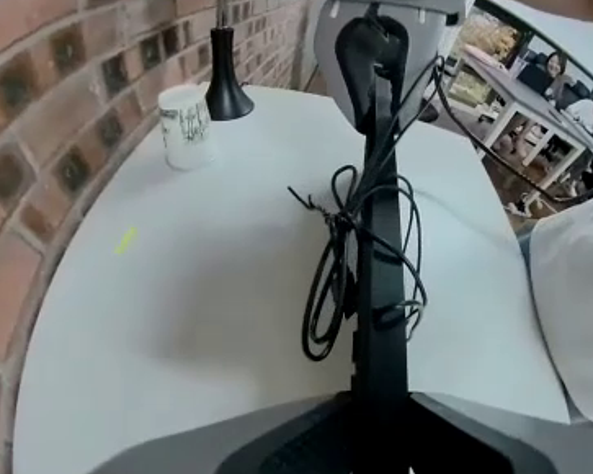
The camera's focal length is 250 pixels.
As far as I can tell, pixel 236,139 is 38.1cm from the camera.
Pixel 499,175 and pixel 544,152 differ in depth, and the closer of them is pixel 499,175.
The range from the camera to pixel 303,321 is 21.9cm.
Of pixel 216,393 and pixel 510,257, the one nearer the lens is pixel 216,393.
